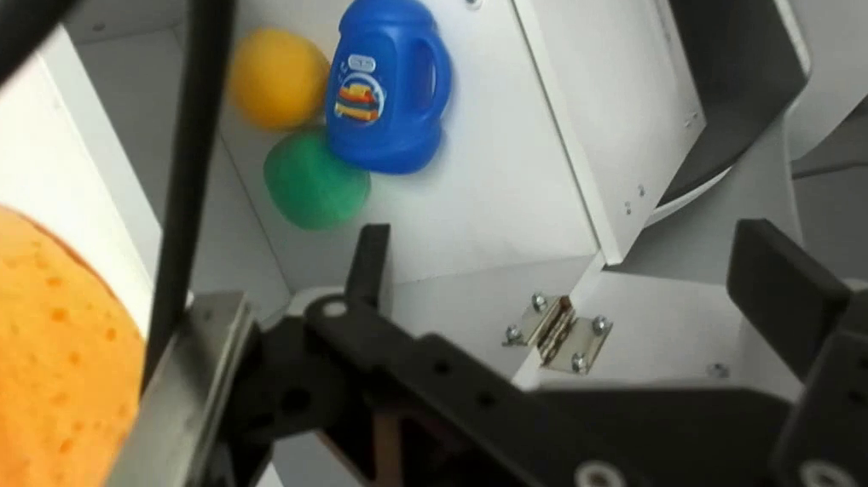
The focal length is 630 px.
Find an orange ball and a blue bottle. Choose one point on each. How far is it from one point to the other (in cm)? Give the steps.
Orange ball: at (280, 77), depth ≈ 37.2 cm
Blue bottle: at (386, 77), depth ≈ 34.5 cm
Difference across the image ≈ 6.6 cm
Depth difference = 37.2 - 34.5 = 2.7 cm
Total distance = √(difference across the image² + depth difference²) = √(6.6² + 2.7²) = 7.1 cm
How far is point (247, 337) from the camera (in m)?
0.106
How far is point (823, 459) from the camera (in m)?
0.071
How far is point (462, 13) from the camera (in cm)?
35.3
